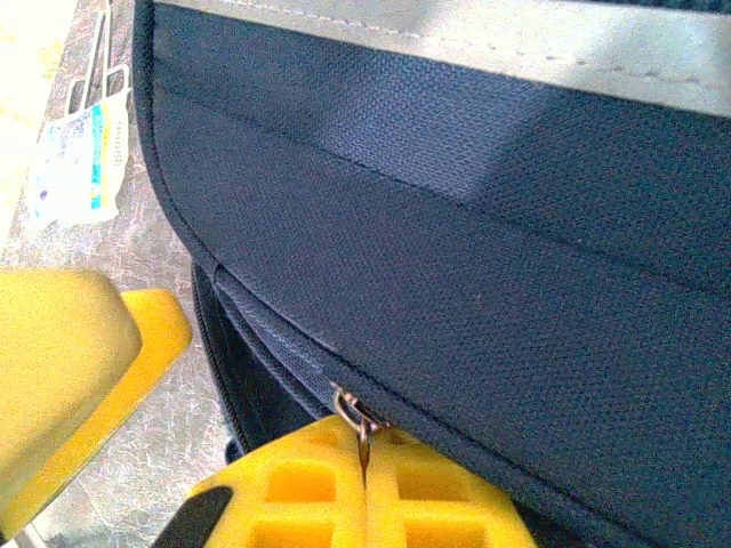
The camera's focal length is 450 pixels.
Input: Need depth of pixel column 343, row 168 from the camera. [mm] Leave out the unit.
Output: 86
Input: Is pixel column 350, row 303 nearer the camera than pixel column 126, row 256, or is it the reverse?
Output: pixel column 350, row 303
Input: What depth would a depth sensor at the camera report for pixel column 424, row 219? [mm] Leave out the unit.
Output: 77
